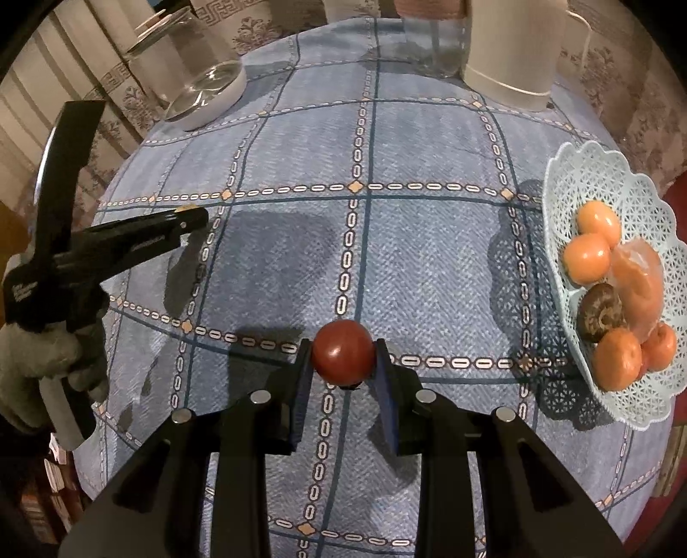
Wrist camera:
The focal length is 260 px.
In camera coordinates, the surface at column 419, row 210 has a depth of 0.186 meters.
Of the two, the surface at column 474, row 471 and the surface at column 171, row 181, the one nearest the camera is the surface at column 474, row 471.
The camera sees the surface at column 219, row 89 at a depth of 0.280 meters.
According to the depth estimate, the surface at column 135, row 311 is 0.211 meters from the camera.
